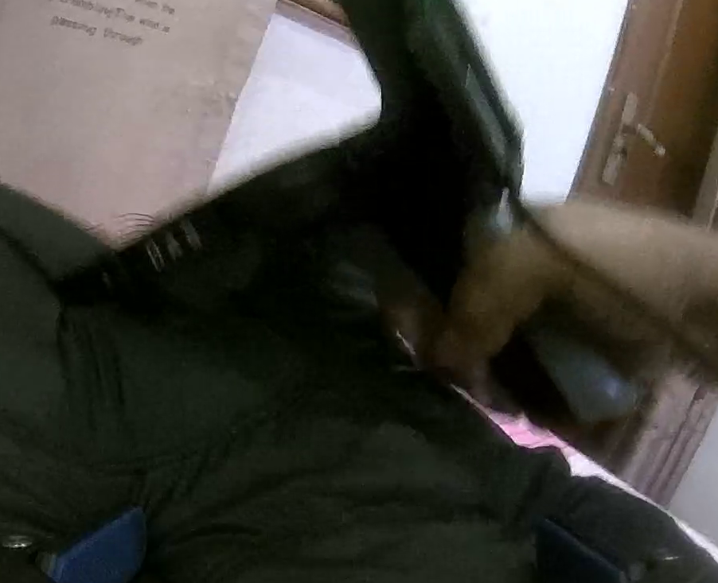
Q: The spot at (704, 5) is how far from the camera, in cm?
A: about 100.3cm
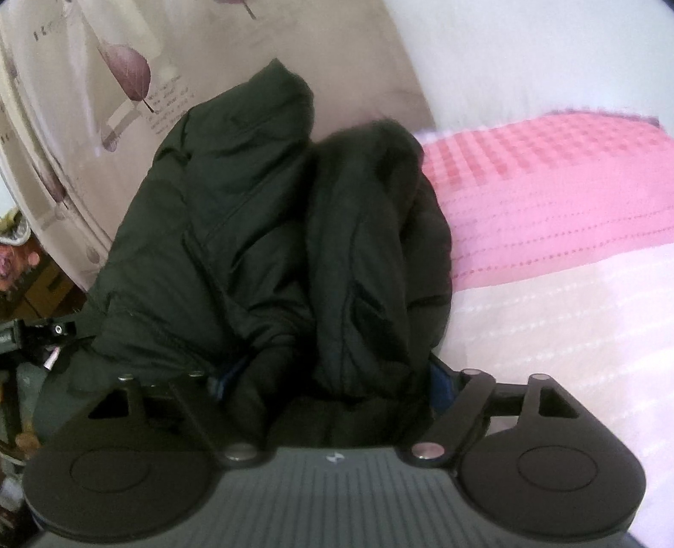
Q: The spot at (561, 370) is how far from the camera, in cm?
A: about 10.6cm
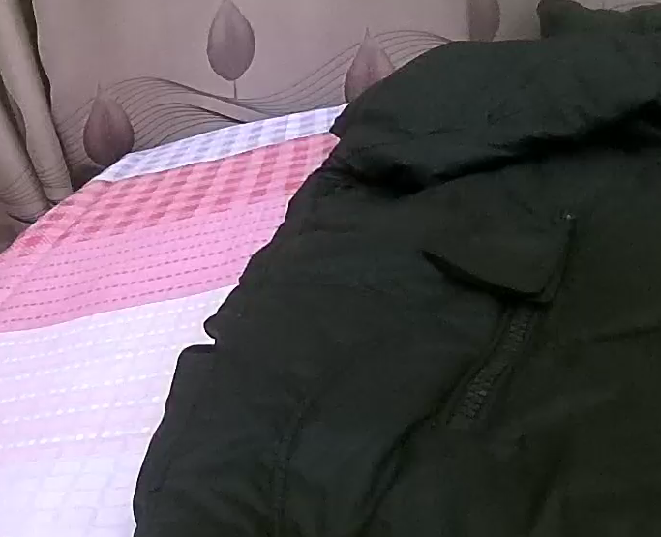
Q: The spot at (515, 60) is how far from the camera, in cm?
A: about 43.9cm
